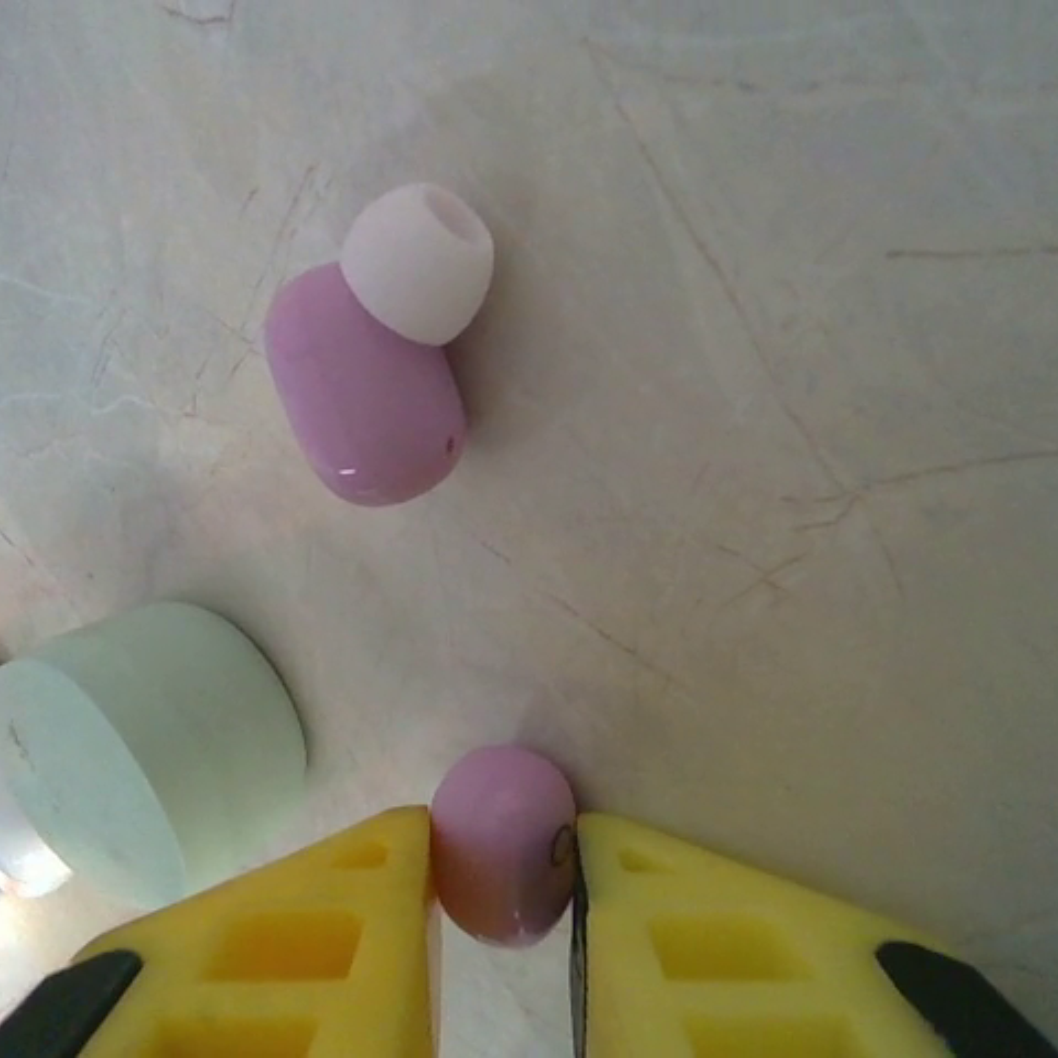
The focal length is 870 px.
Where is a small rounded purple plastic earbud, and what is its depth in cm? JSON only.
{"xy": [503, 838], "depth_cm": 8.4}
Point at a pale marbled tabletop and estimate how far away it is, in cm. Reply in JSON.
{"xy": [858, 331], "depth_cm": 5.7}
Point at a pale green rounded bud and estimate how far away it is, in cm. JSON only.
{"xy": [162, 739], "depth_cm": 10.6}
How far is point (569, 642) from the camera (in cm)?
8.4
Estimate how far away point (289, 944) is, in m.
0.07
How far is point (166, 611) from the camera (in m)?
0.12
